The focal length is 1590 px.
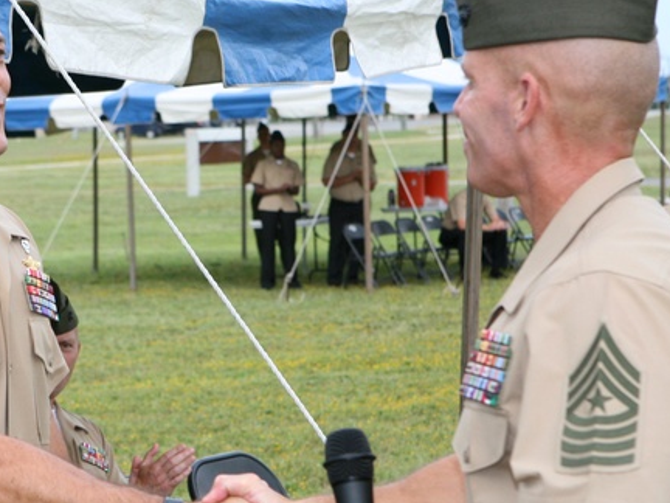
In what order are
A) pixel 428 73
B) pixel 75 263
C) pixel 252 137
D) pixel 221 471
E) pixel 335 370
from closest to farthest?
pixel 221 471 → pixel 335 370 → pixel 428 73 → pixel 75 263 → pixel 252 137

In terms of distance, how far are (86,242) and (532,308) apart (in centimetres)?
2607

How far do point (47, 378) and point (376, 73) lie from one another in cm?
298

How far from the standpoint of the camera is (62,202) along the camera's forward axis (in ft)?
122

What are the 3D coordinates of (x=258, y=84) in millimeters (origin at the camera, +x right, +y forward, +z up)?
(-257, 5344, 556)

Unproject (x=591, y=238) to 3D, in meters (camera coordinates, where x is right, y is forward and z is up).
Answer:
(0.36, 2.33, 0.02)

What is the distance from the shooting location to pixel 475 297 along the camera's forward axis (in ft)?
20.3

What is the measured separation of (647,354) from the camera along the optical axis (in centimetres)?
215

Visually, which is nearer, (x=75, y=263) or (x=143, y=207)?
(x=75, y=263)

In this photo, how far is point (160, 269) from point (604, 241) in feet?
70.1

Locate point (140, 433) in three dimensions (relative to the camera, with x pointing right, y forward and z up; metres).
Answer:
(-1.37, 11.19, -1.29)

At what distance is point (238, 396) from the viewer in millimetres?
12684

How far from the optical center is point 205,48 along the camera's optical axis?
5.79 meters

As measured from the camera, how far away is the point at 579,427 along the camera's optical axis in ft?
7.09

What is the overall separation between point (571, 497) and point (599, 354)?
194 mm

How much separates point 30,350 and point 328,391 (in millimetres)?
9815

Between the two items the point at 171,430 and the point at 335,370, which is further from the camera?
the point at 335,370

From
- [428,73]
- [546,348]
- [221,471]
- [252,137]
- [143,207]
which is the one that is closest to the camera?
[546,348]

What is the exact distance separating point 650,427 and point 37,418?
1.34 m

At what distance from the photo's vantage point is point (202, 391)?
1293 cm

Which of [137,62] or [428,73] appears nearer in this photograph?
[137,62]

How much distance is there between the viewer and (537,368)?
2228 millimetres

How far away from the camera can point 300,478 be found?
965cm
